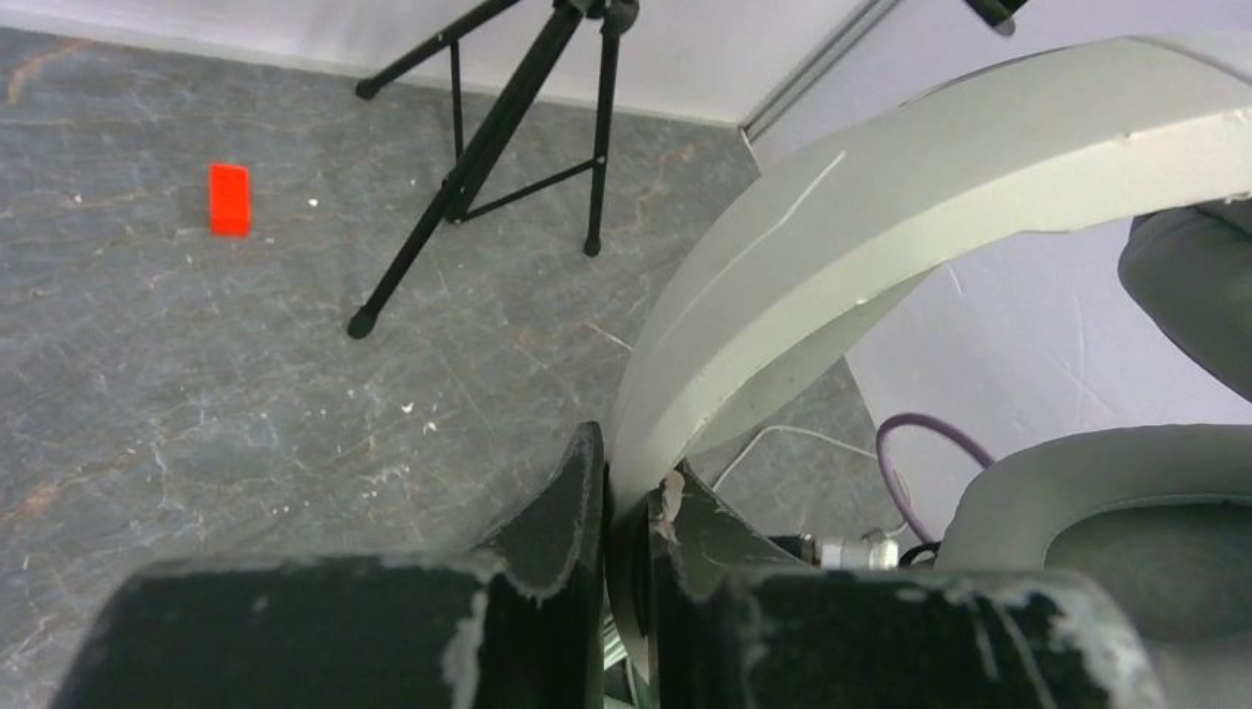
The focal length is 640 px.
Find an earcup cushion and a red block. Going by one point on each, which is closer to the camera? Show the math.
Earcup cushion: pixel (1121, 517), depth ~ 17.0 cm
Red block: pixel (228, 198), depth ~ 49.5 cm
Depths: 17.0 < 49.5
Answer: earcup cushion
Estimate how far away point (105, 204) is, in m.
0.470
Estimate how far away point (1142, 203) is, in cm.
6.6
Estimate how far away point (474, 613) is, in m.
0.033
